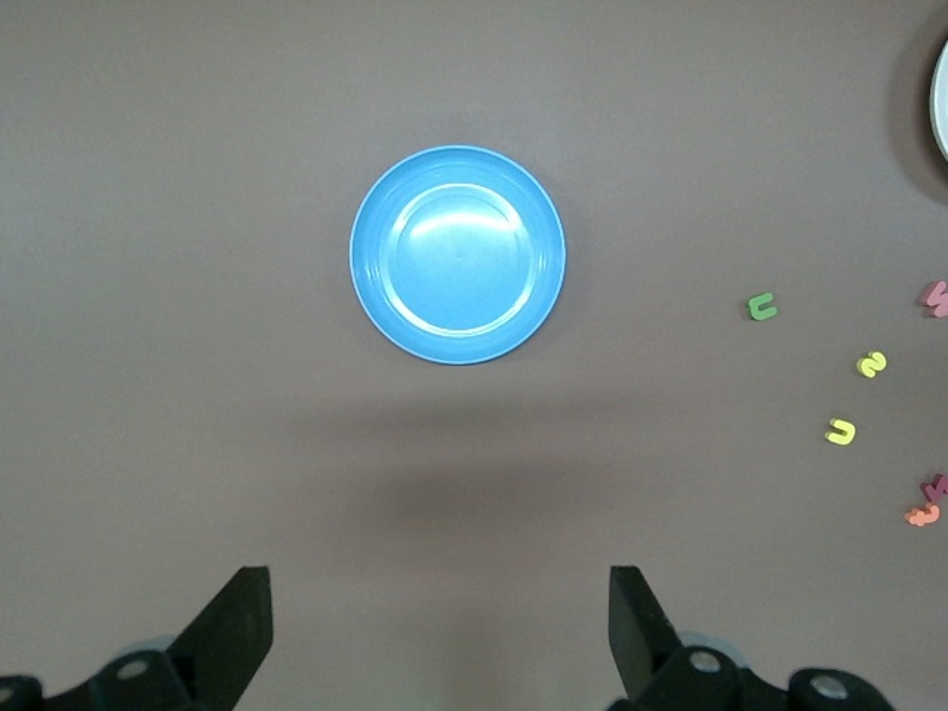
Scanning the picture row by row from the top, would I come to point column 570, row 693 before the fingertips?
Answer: No.
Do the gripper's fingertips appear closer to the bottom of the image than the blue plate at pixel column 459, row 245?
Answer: Yes.
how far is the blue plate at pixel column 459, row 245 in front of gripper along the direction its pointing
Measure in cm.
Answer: I'd say 39.2 cm.
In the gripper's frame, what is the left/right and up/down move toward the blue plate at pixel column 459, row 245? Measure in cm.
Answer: The gripper should go 0.8 cm left and 13.9 cm up.
